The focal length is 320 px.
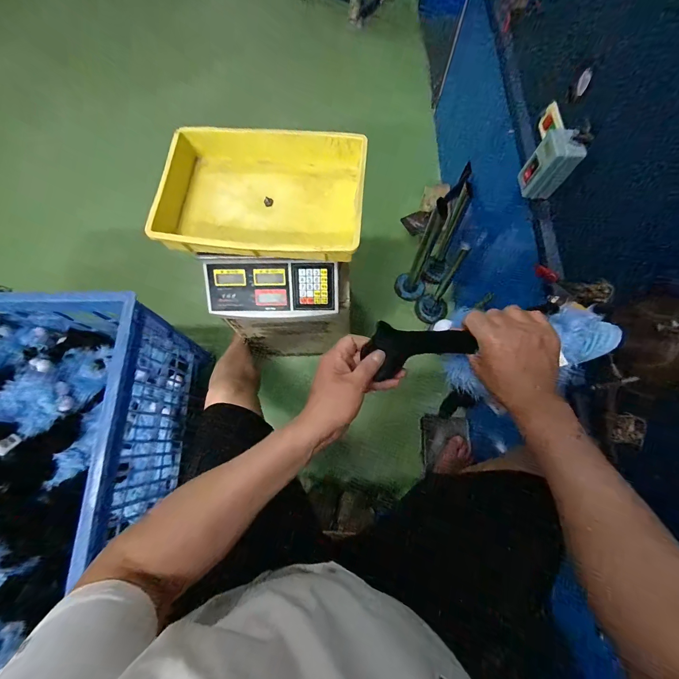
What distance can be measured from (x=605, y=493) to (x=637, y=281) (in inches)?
11.73

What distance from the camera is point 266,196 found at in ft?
1.979

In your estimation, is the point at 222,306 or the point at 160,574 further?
the point at 222,306

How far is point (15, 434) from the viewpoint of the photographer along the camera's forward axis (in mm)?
719

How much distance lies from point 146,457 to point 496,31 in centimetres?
137.4

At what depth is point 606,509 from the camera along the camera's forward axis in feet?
1.025

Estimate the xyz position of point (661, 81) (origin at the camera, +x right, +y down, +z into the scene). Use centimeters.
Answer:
(43.7, -35.1, 43.0)

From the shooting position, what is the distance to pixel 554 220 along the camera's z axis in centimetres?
58.6

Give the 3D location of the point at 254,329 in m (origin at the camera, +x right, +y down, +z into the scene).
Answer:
(-0.220, -0.025, 0.823)

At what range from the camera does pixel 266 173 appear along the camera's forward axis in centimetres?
66.0

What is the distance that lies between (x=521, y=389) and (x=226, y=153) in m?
0.658

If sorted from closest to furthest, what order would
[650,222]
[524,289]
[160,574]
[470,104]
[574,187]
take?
[160,574]
[650,222]
[574,187]
[524,289]
[470,104]

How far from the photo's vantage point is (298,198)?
62.0cm

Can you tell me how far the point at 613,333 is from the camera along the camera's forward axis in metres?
0.372

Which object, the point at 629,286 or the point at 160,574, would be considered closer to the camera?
the point at 160,574

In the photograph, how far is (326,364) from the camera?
1.247 feet

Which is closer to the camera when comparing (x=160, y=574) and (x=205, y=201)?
(x=160, y=574)

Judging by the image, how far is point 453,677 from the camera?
254 mm

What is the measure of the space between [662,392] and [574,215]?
0.325 meters

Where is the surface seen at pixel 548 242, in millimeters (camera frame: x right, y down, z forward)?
(392, -181, 593)

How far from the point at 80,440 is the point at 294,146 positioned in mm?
863

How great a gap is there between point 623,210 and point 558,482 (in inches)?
16.50

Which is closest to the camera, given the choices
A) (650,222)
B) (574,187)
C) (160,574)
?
(160,574)
